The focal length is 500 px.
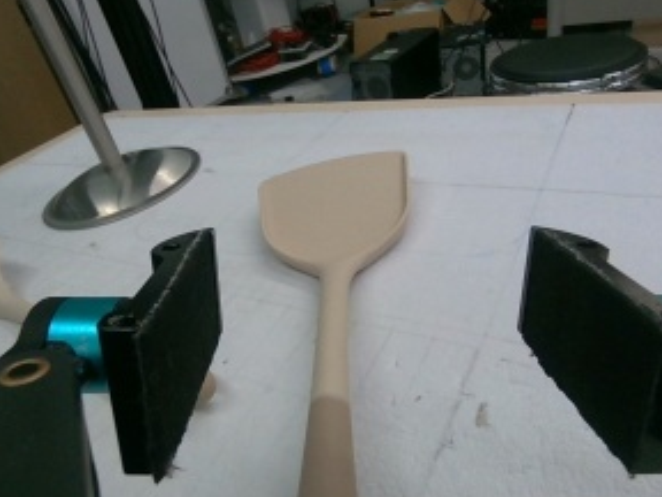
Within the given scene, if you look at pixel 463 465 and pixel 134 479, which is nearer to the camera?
pixel 463 465

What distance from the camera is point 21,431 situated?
0.174 ft

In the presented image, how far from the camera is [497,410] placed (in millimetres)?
187

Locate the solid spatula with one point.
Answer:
(339, 245)

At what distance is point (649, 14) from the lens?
5.348 feet

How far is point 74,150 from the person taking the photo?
58.6 centimetres

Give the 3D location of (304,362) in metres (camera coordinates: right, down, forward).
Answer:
(-0.012, 0.052, 0.227)

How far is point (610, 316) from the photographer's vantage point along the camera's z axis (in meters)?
0.076

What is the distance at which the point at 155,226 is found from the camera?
0.375m

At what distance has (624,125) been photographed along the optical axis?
34.0 cm

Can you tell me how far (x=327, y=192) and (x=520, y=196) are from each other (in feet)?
0.383

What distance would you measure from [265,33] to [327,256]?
3.164 meters

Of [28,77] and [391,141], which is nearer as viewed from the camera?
[391,141]

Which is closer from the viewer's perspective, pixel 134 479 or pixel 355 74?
pixel 134 479

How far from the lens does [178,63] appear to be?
2.493 m

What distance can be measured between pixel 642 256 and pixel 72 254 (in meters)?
0.364

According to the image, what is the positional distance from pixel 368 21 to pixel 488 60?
107.1cm

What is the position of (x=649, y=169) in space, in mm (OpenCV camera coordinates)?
(185, -46, 292)
